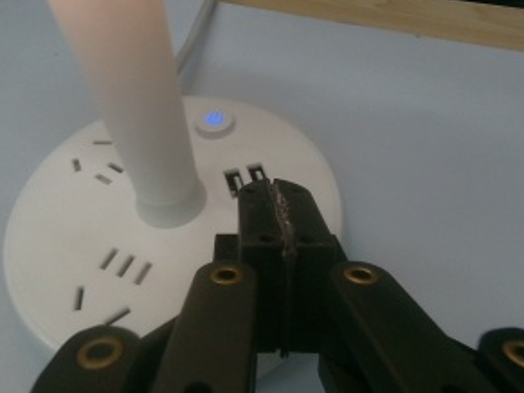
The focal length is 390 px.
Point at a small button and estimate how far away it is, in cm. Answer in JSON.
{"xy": [215, 123], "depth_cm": 15.2}
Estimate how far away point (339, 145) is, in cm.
18.4
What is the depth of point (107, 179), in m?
0.14
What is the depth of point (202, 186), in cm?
13.0
